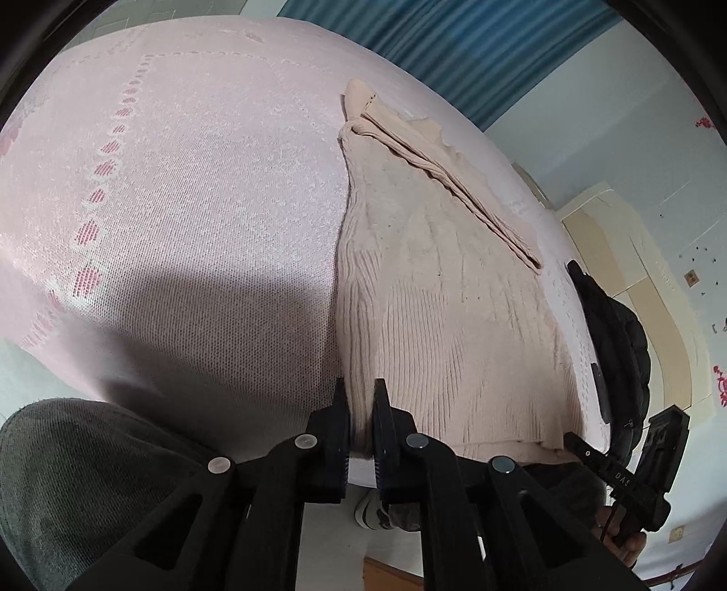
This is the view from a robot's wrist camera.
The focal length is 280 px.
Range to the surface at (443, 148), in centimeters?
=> about 39.3 centimeters
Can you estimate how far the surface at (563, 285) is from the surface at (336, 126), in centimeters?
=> about 67.4 centimeters
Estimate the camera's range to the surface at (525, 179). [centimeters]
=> about 130.1 centimeters
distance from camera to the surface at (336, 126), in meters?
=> about 0.238 meters
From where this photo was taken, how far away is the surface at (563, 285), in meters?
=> about 0.593 meters
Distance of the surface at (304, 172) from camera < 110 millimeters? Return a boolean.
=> false
